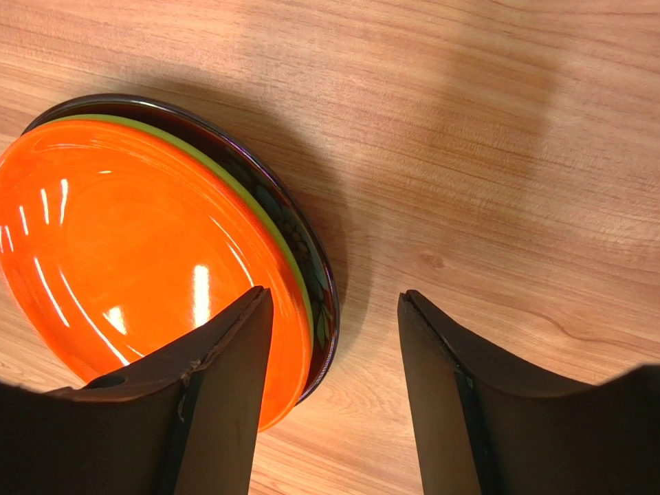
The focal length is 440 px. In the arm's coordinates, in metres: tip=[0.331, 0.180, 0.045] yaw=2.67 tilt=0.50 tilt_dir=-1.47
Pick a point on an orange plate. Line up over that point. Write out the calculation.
Orange plate: at (133, 245)
Where the gripper would land: (354, 254)
Error right in the picture ≈ -0.093 m
Error up in the picture ≈ 0.000 m
Picture right, in the arm's axes = (cos(yaw), sin(yaw)) = (cos(2.67), sin(2.67)) = (-0.891, 0.454)
Picture up, in the arm's axes = (-sin(yaw), cos(yaw)) = (-0.454, -0.891)
Move = error right × picture right + error up × picture up = -0.093 × (-0.891, 0.454) + 0.000 × (-0.454, -0.891) = (0.083, -0.042) m
Target = tip + move = (0.331, 0.180) + (0.083, -0.042) = (0.414, 0.138) m
Length of the move = √(0.083² + (-0.042)²) = 0.093 m
Lined up already (within 0.02 m)? 0.093 ≥ 0.02, so no
